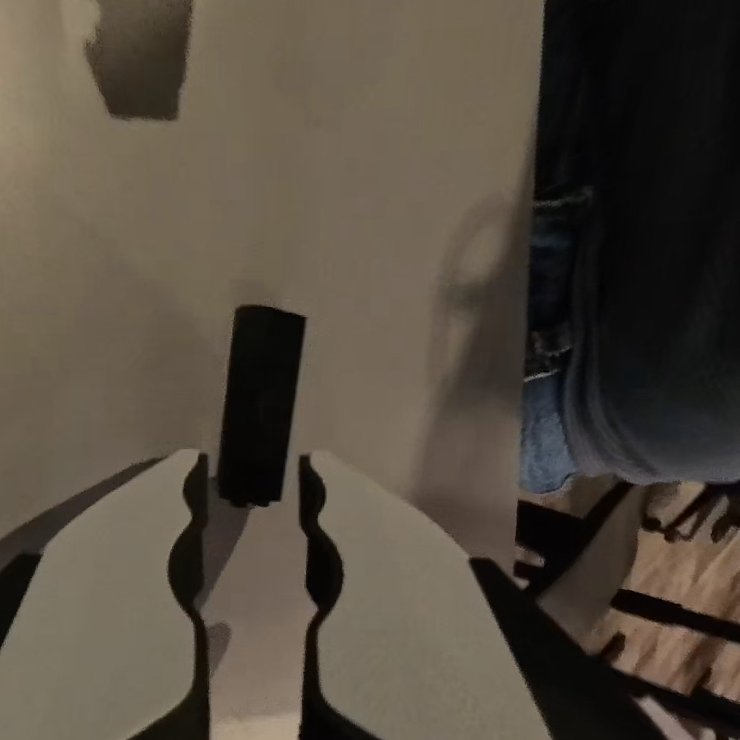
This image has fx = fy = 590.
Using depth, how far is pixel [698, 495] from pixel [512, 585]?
3238 millimetres.

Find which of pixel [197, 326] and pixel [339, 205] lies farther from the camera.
Pixel [339, 205].

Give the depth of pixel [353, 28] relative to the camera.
174 millimetres.

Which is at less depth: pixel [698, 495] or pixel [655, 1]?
Pixel [655, 1].

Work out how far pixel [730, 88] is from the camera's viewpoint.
275 millimetres.

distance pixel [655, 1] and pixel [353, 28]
172 millimetres.

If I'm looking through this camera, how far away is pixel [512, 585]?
92 millimetres.

